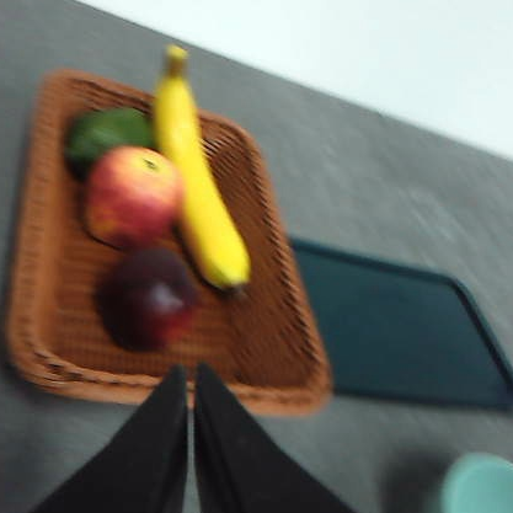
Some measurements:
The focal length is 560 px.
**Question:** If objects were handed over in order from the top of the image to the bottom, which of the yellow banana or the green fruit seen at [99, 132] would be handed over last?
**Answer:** The yellow banana

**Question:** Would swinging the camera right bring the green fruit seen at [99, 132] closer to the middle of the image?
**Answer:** No

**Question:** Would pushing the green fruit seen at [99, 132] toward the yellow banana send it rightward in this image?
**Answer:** Yes

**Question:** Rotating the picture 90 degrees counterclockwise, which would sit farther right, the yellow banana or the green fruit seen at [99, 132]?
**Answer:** The yellow banana

